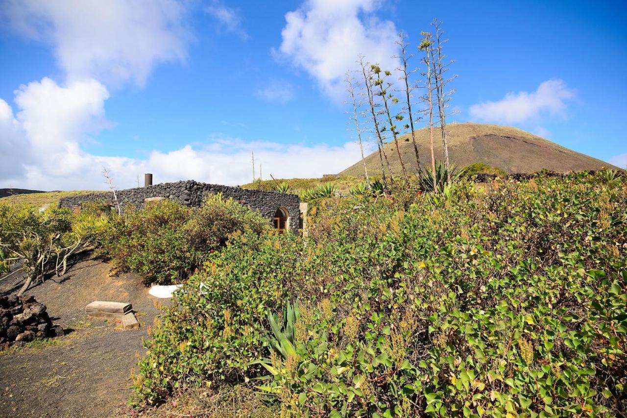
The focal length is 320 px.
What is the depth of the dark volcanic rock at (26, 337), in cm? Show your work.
Endpoints: (15, 338), (35, 335)
Real size ≈ 34.7 cm
Size in pixels = sqrt((35 - 15)^2 + (338 - 335)^2) = 20 px
Distance from the camera = focal length * real size / size in pixels = 320 * 34.7 / 20 = 555.2 cm
